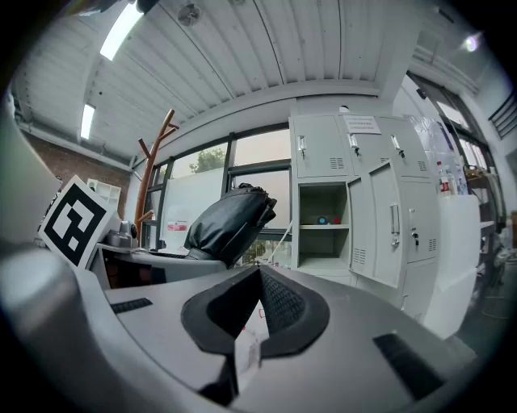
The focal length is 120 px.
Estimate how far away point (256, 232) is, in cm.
16.5
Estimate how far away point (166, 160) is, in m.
2.48
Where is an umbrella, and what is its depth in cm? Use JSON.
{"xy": [229, 223], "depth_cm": 14.6}
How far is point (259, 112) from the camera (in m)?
1.45
